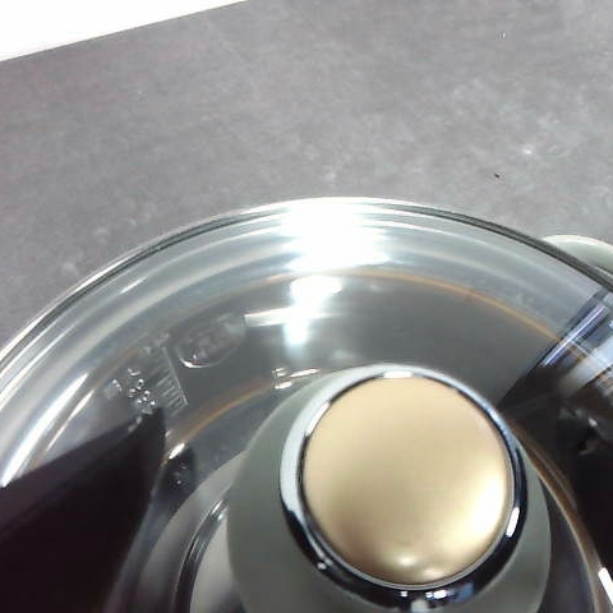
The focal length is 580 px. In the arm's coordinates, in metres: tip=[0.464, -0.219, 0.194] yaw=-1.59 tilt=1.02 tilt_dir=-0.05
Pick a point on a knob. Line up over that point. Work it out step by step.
Knob: pixel (404, 479)
Where the gripper would land: (361, 424)
Error right in the picture ≈ 0.007 m
Error up in the picture ≈ -0.021 m
Picture right, in the arm's axes = (cos(yaw), sin(yaw)) = (cos(-1.59), sin(-1.59)) = (-0.019, -1.000)
Picture up, in the arm's axes = (-sin(yaw), cos(yaw)) = (1.000, -0.019)
Move = error right × picture right + error up × picture up = 0.007 × (-0.019, -1.000) + (-0.021) × (1.000, -0.019) = (-0.021, -0.007) m
Target = tip + move = (0.464, -0.219) + (-0.021, -0.007) = (0.443, -0.226) m
Distance to move = √((-0.021)² + (-0.007)²) = 0.022 m
Already lined up (within 0.02 m)? 0.022 ≥ 0.02, so no
